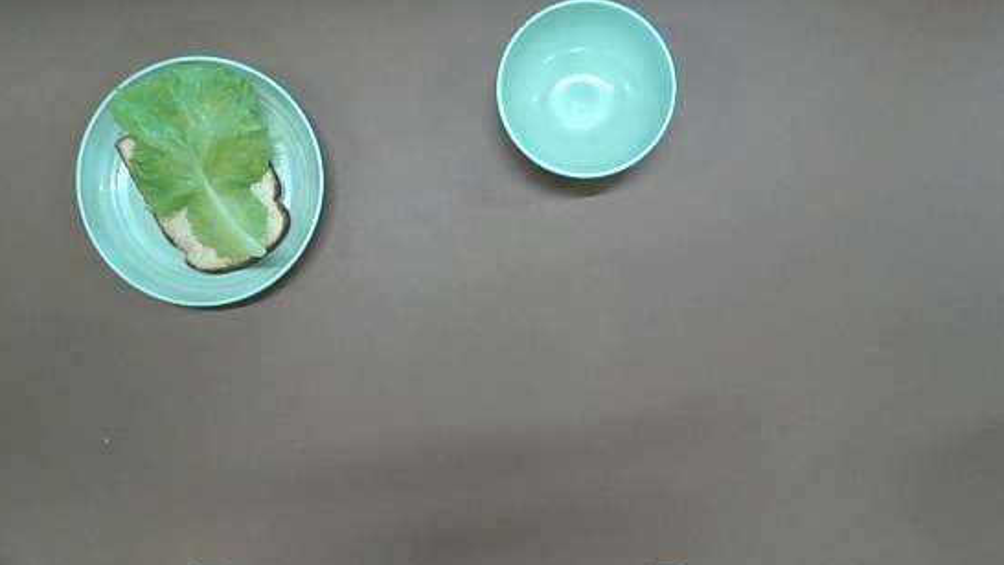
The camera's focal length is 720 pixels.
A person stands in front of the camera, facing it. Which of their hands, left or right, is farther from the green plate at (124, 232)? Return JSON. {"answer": "left"}
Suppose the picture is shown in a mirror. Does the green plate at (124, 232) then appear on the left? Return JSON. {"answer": "no"}
